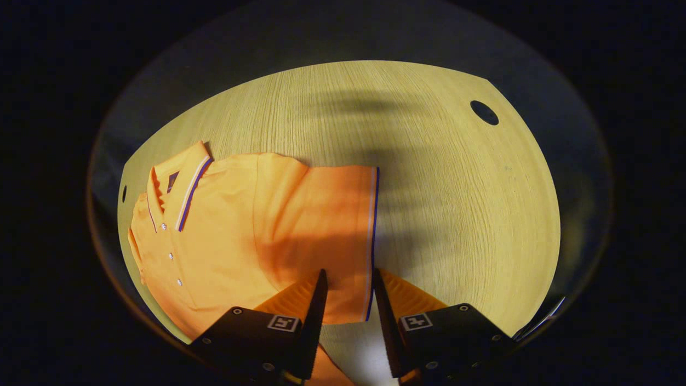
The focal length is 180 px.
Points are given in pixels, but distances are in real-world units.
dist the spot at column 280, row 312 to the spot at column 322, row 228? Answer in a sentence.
The straight-line distance between the spot at column 280, row 312 and the spot at column 322, row 228 is 8.6 cm.
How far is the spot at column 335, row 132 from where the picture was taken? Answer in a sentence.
Along the camera's viewing axis, the spot at column 335, row 132 is 17.5 cm out.
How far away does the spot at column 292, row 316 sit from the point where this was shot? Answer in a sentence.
The camera is separated from the spot at column 292, row 316 by 7.1 cm.
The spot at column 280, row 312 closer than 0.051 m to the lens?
No
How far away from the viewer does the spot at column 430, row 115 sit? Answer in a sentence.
Measured from the camera, the spot at column 430, row 115 is 17.9 cm away.
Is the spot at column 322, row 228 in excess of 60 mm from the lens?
Yes
